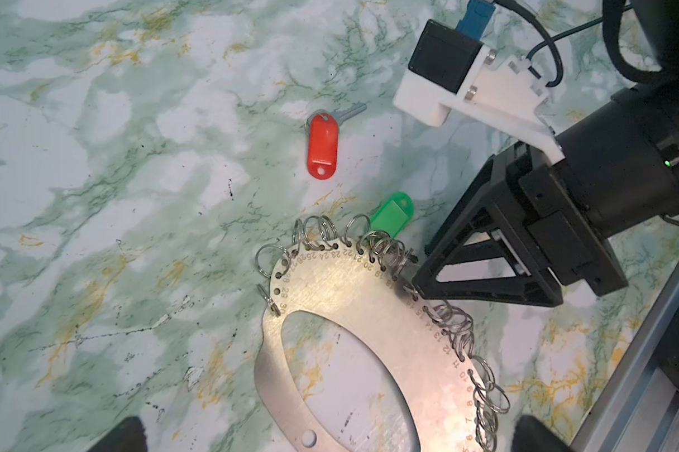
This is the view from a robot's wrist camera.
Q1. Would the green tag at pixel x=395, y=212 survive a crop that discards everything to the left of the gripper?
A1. yes

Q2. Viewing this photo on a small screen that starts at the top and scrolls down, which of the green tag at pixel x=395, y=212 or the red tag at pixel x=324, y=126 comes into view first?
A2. the red tag

